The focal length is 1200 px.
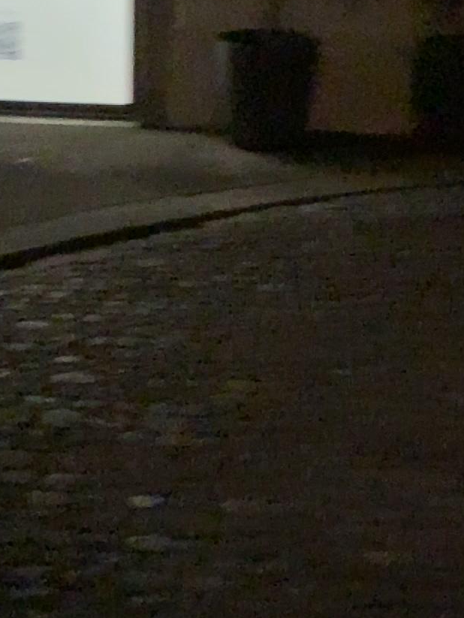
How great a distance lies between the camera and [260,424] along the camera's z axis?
3.15 meters

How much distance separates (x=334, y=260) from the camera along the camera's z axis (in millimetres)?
4567

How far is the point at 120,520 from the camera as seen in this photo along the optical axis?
2676 mm

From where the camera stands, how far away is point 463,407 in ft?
10.7

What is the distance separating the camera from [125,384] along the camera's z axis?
340 centimetres

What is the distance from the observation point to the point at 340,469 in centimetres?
290

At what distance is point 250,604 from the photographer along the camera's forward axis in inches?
92.7
